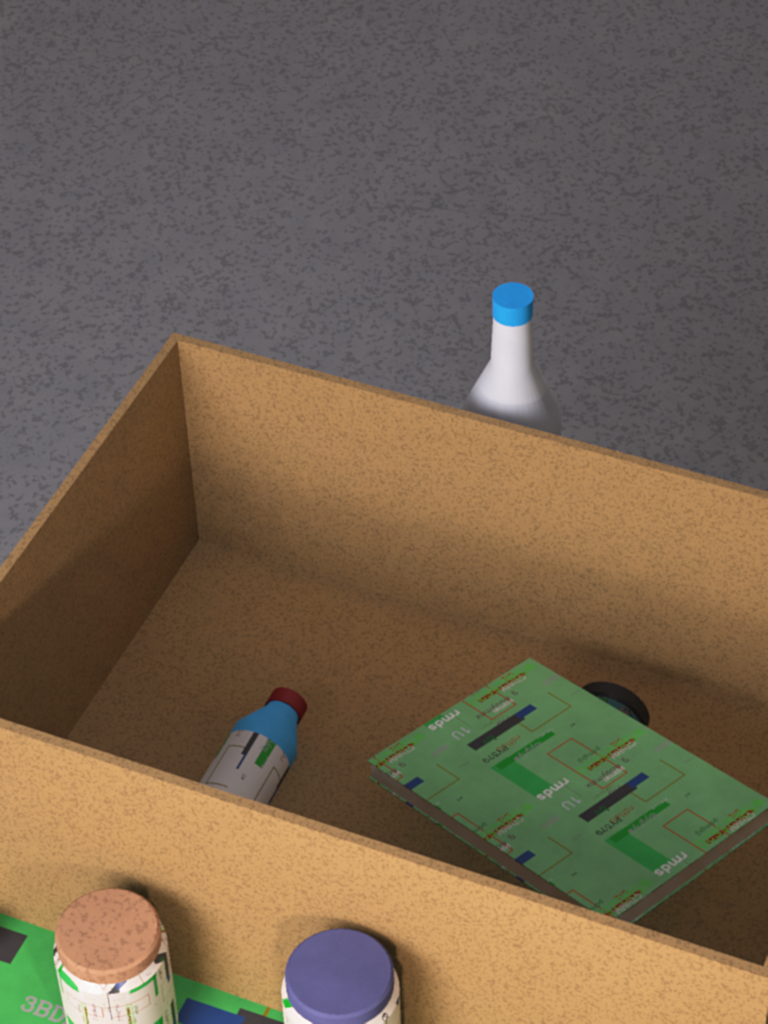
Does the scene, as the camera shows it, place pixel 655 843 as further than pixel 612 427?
No

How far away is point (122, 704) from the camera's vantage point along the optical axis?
1978 mm

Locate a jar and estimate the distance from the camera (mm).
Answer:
[114,961], 1673 mm

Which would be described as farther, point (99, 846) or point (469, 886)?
point (99, 846)

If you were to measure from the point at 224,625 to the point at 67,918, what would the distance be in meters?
0.39

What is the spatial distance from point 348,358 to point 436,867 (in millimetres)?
1817

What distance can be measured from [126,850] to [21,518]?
1481 millimetres

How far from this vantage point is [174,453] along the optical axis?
6.582 feet

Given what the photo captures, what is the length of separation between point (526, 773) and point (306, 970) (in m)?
0.26

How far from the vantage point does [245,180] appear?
3633mm

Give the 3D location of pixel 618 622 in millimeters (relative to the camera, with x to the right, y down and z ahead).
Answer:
(181, 85, 1964)

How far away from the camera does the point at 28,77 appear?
382.7 centimetres

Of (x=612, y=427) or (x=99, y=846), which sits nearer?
(x=99, y=846)

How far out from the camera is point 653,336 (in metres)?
3.37

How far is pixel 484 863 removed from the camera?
73.22 inches

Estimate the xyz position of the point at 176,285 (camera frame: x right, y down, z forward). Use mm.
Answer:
(-283, -308, 3470)

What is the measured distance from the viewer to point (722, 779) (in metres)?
1.79

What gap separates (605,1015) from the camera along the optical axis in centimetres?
161.8
